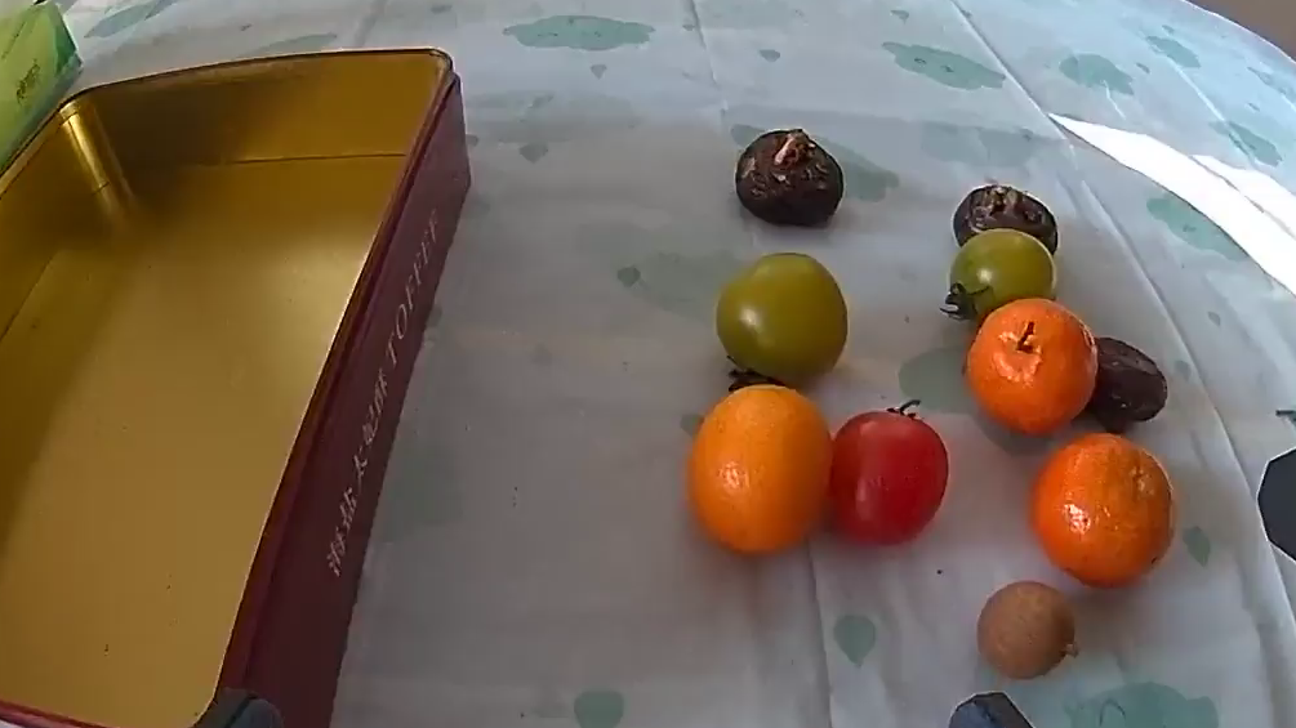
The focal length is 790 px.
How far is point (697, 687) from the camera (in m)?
0.18
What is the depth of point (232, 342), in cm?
23.4
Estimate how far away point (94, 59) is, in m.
0.36
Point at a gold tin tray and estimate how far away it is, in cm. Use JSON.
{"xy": [90, 496], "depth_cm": 20.1}
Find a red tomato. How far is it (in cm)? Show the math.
Pixel: (885, 456)
Opposite edges: (889, 410), (889, 543)
Size in pixels = 543 − 410 = 133 px
Real size ≈ 3.3 cm
Distance = focal length × real size / size in pixels = 790 × 3.3 / 133 = 19.6 cm
